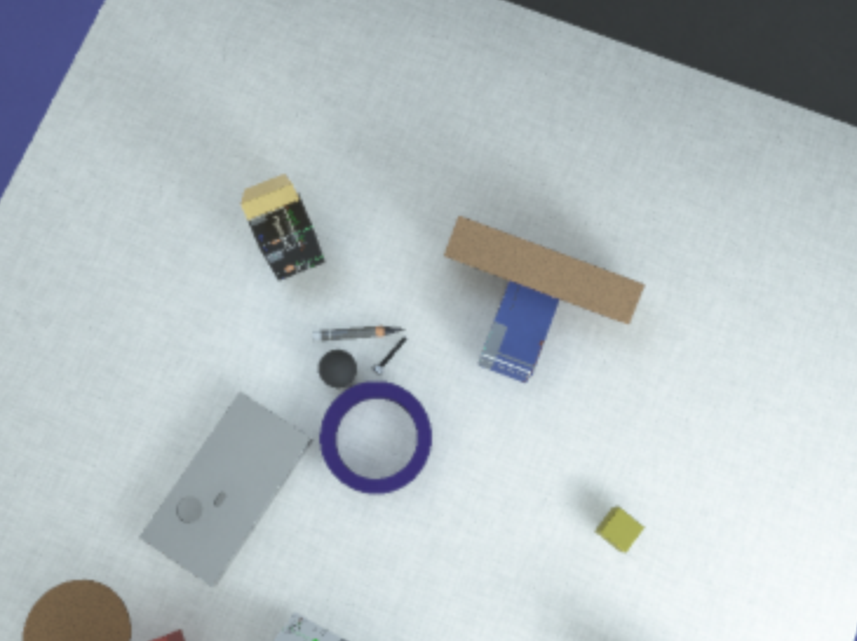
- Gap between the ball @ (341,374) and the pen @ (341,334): 1.4 centimetres
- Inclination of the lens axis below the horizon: 77 deg
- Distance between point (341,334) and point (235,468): 15.8 centimetres
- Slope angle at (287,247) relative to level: 89 deg
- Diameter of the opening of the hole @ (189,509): 2.4 centimetres
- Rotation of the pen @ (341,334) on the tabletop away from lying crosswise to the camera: 5 deg
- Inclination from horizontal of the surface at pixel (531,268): 16 deg
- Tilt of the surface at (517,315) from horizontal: 0 deg
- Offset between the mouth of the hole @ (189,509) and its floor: 0.6 centimetres
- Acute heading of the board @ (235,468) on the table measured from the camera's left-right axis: 57 deg
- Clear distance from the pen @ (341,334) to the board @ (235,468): 7.7 centimetres
